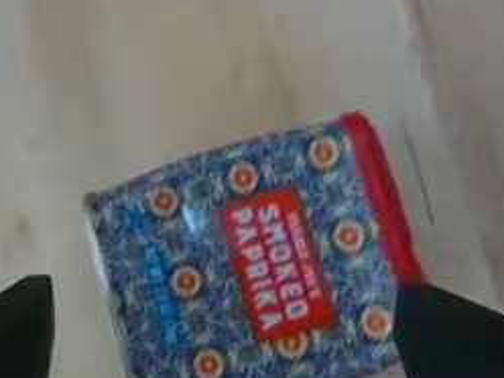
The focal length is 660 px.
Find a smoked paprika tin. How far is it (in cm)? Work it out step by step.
Pixel: (253, 242)
Edge pixels: (110, 313), (407, 230)
Apparent span = sqrt((407 - 110)**2 + (313 - 230)**2) = 308 px
Physical span ~ 7.9 cm
Distance from the camera = focal length * physical span / apparent span = 660 * 7.9 / 308 = 16.9 cm
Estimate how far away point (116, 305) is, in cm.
17.4
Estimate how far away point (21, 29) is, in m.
0.238
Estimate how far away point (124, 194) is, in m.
0.180
